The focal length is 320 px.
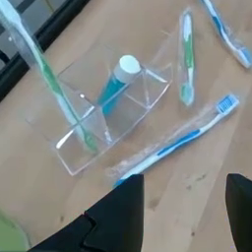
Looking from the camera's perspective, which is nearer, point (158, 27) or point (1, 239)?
point (1, 239)

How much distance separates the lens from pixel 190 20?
47.3 cm

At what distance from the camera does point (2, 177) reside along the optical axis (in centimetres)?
37.9

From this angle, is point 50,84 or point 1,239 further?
point 50,84

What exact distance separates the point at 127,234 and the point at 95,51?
16.55 inches

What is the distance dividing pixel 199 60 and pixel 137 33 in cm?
10.7

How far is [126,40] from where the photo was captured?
0.477m

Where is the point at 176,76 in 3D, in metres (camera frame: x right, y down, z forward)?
(0.069, -0.067, 0.427)

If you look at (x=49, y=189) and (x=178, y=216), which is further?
(x=49, y=189)

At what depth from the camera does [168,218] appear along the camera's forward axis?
326 millimetres

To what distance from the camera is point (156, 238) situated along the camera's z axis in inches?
12.46

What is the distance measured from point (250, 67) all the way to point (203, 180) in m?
0.179

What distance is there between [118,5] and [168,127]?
0.250 m

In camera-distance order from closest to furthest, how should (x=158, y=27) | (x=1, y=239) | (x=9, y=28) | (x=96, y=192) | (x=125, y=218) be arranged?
(x=125, y=218) → (x=1, y=239) → (x=9, y=28) → (x=96, y=192) → (x=158, y=27)

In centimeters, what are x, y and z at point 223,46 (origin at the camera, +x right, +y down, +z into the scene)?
(13.9, -11.3, 44.5)

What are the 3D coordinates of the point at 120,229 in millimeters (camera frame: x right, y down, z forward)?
(-1, 22, 69)

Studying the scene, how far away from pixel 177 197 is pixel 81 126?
0.433 ft

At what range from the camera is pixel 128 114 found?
0.403m

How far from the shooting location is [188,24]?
468 mm

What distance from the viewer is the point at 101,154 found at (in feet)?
1.239

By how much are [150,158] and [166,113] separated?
6.9 centimetres

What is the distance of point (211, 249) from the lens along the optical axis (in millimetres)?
303

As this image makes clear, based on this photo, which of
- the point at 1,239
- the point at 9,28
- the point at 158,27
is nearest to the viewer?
the point at 1,239
